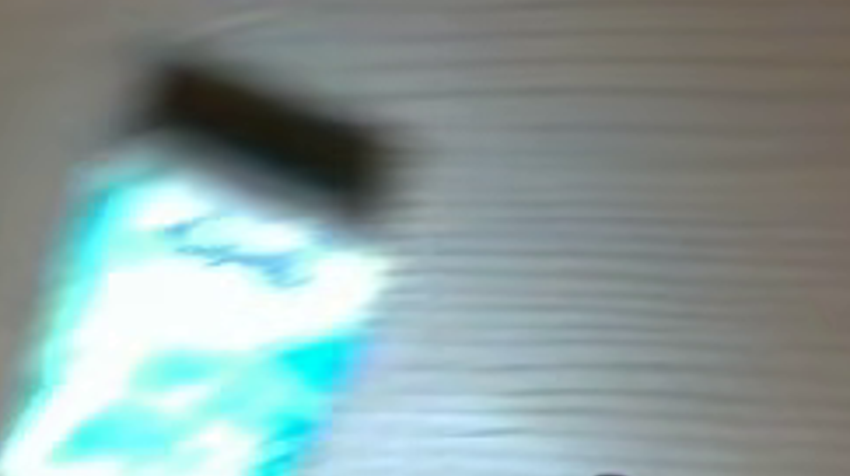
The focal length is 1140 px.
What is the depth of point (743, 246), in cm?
21.2
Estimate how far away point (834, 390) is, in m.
0.220
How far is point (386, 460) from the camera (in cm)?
23.9
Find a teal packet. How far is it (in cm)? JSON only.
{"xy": [218, 267], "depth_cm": 21.8}
